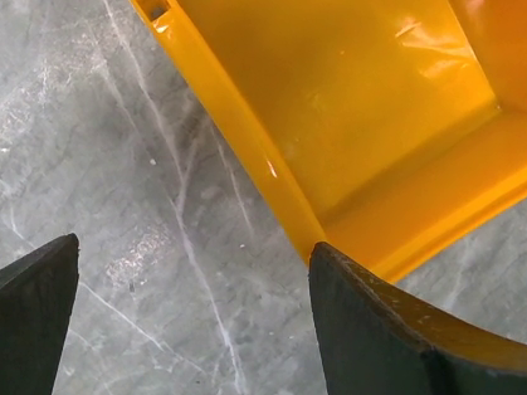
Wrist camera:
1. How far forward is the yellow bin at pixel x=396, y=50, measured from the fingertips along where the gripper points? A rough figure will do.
102 mm
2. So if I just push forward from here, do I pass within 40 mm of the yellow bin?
nope
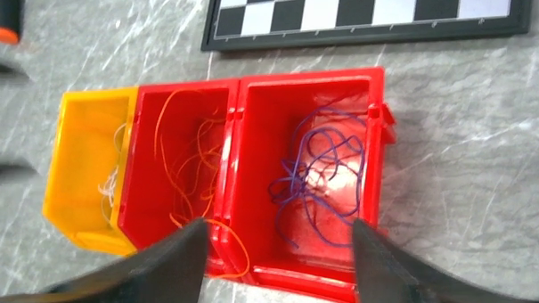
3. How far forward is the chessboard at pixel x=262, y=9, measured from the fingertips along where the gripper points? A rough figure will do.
297 mm
